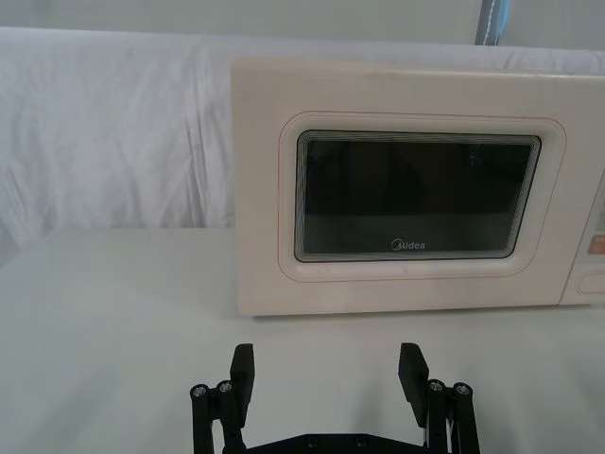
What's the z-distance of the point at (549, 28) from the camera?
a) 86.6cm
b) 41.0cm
a) 86.6cm
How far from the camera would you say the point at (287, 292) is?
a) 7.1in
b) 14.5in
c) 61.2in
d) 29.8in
b) 14.5in
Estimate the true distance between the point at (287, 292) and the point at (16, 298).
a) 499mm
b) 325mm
b) 325mm
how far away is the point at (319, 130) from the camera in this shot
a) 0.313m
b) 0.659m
a) 0.313m
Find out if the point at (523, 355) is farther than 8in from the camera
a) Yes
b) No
a) Yes
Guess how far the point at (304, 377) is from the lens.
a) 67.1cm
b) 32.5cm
b) 32.5cm
